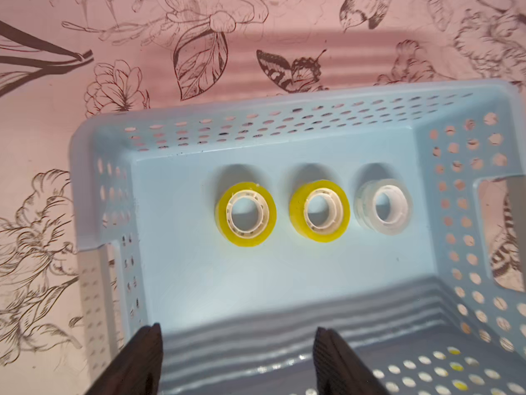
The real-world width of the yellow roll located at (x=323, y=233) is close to 5.0 centimetres.
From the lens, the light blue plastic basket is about 24.1 centimetres away.
